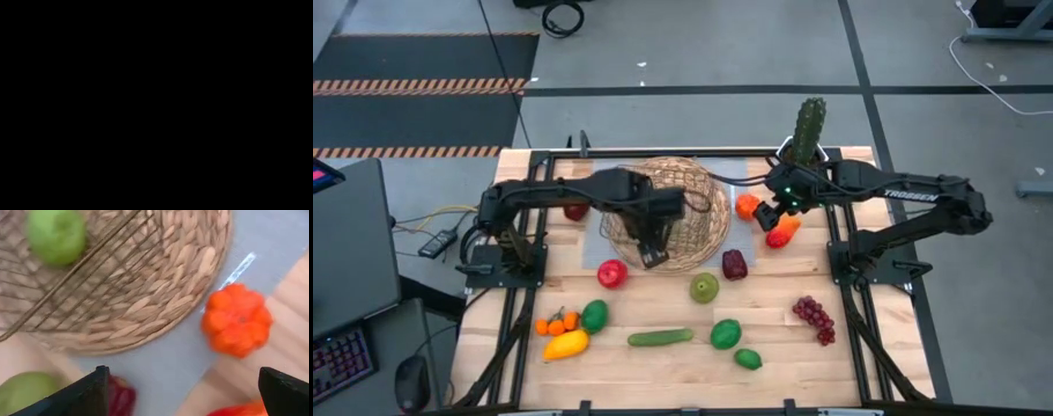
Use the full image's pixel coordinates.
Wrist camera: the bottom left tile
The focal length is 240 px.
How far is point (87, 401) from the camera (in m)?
0.080
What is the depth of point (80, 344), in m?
0.322
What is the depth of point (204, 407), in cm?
29.1
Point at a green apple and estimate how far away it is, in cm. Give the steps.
Pixel: (55, 232)
Edges: (26, 234), (86, 234)
Size in the image = 86 - 26 = 60 px
Actual size ~ 7.6 cm
Depth = focal length * actual size / size in the image = 240 * 7.6 / 60 = 30.4 cm
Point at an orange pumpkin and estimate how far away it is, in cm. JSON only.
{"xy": [236, 320], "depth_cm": 24.3}
